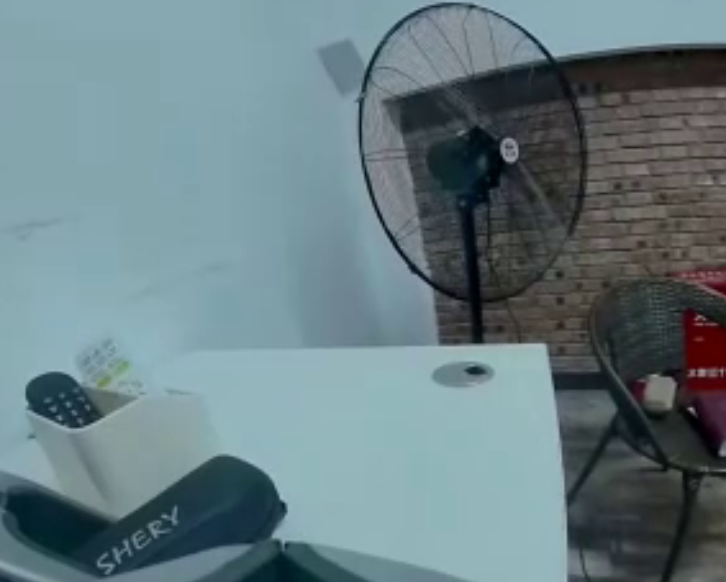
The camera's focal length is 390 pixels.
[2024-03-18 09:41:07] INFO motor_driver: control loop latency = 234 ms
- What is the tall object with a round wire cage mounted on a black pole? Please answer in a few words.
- A pedestal fan
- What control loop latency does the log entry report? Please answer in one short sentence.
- The reported control loop latency is 234 ms.
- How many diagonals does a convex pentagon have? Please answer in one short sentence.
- A convex pentagon has five diagonals.
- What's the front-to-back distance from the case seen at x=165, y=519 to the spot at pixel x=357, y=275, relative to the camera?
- 1.404m behind.
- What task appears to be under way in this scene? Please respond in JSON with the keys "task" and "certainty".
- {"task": "Picking up or placing a dark, lettered object at the desk", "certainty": "moderate"}
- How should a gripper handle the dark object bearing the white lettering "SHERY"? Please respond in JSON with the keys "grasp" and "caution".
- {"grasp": "Close the jaws gently across its narrower sides and lift it steadily.", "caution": "Avoid squeezing too hard, and keep clear of the nearby container."}
